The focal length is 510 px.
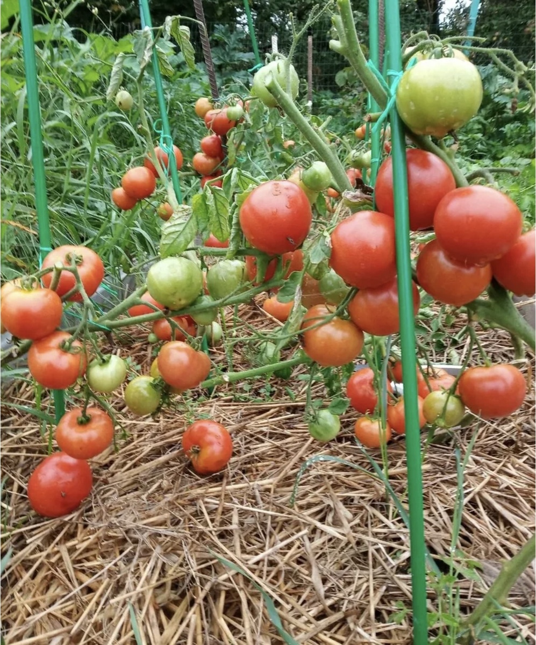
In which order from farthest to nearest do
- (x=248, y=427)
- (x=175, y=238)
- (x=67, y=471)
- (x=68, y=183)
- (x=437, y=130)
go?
1. (x=68, y=183)
2. (x=248, y=427)
3. (x=67, y=471)
4. (x=175, y=238)
5. (x=437, y=130)

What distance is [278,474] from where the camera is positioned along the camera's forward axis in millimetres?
1093

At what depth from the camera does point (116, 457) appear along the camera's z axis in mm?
1181

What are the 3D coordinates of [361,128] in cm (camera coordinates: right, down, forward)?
(38, -80, 211)

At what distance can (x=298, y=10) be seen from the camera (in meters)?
6.96

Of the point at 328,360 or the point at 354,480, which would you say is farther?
the point at 354,480

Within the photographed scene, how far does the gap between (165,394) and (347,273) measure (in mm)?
528

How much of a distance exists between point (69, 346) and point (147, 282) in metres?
0.17

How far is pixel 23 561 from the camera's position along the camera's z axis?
94cm

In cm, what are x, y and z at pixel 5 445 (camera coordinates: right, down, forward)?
(-61, 28, 118)

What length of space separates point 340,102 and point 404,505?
4590 mm

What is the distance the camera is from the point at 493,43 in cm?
608

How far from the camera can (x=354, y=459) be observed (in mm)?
1130

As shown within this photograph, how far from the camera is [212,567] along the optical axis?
0.88m

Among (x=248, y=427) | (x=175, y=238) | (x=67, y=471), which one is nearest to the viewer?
(x=175, y=238)

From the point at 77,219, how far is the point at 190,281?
1.31 m

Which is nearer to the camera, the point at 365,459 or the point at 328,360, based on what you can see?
the point at 328,360

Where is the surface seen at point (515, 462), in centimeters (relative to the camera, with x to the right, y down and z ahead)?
(54, 31, 112)

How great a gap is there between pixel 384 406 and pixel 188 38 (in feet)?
2.90

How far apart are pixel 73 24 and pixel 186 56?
5629 millimetres

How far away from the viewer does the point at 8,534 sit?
0.95 m

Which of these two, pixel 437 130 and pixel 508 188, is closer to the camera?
pixel 437 130

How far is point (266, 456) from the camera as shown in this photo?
1168 mm
